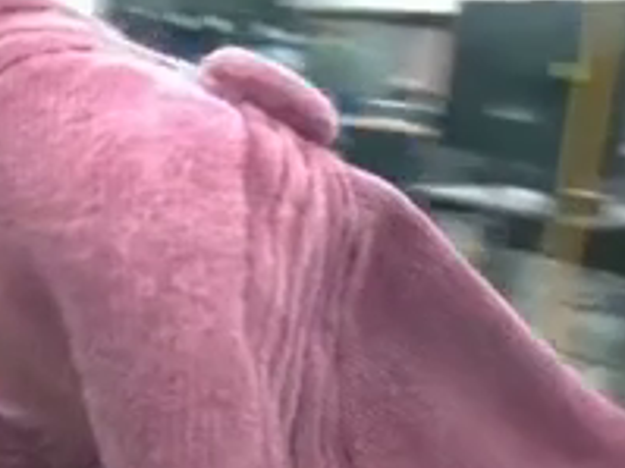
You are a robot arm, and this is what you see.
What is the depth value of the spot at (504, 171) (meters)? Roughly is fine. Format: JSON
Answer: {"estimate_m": 3.01}
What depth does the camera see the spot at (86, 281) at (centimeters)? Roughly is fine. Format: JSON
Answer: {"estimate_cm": 9}
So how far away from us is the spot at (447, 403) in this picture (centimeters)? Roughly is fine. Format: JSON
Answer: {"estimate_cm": 14}
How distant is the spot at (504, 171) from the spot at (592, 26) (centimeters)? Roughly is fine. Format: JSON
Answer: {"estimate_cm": 43}
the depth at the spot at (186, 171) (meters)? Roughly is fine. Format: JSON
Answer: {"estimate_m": 0.10}
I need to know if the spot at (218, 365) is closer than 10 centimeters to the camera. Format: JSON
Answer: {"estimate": true}
